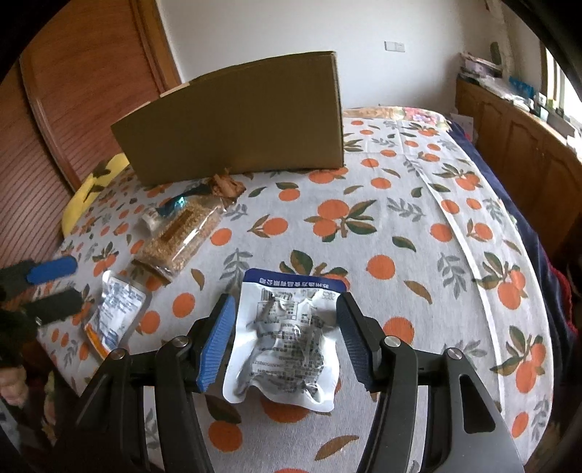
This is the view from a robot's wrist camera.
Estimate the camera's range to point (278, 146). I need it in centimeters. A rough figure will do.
22 cm
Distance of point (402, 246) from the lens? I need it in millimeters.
150 mm
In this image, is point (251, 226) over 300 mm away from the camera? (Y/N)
N
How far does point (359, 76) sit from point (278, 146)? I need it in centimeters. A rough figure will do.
184 cm
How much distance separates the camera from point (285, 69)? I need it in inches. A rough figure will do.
6 in
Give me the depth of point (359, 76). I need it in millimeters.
1414 mm
